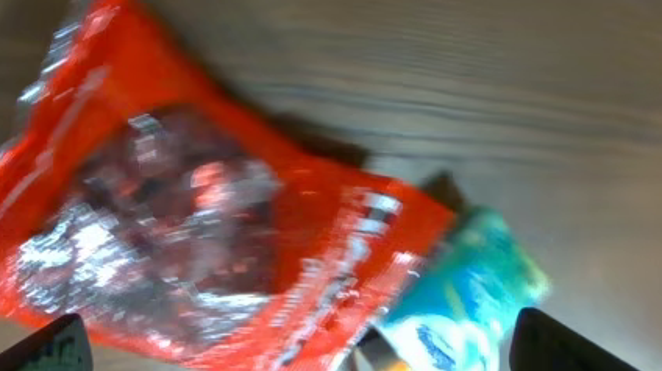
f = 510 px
Taking horizontal pixel position as a number rising toward the right, does the red packet located at (177,228) score lower than the orange packet located at (311,229)?
=> yes
If you reflected this image in a mirror held along its bottom edge, would the reflection show the red packet located at (177,228) to the left or right of the orange packet located at (311,229)?
=> left
